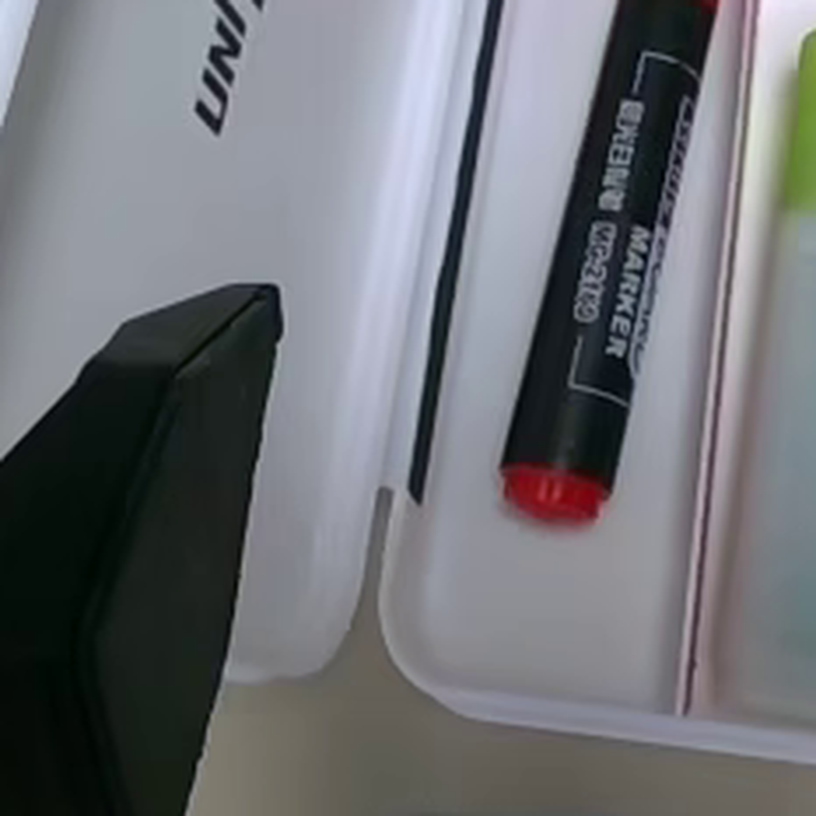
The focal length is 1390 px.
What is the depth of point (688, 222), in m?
0.240
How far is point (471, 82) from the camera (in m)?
0.247
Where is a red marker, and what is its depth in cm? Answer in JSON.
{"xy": [586, 355], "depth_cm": 22.2}
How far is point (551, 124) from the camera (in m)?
0.250
